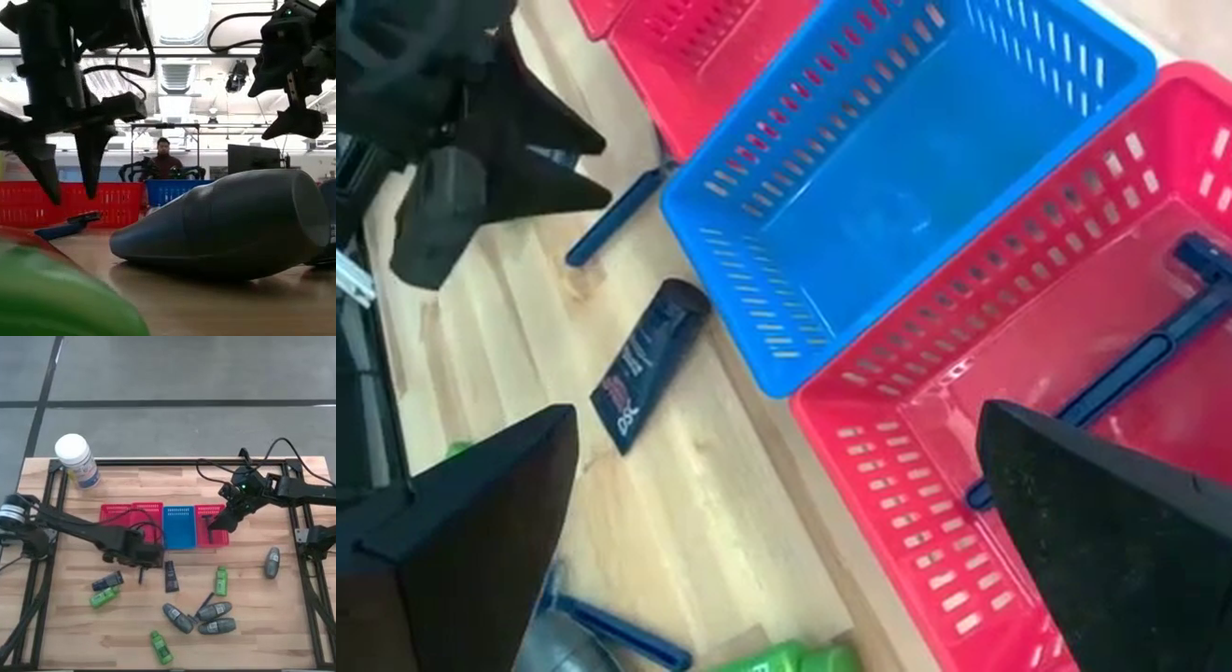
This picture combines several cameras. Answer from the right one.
Along the gripper's axis, how far is the razor at (1176,327) ahead of the jaws? Use meters. Just the number.
Answer: 0.078
The razor at (1176,327), left of the hand or right of it?
Answer: right
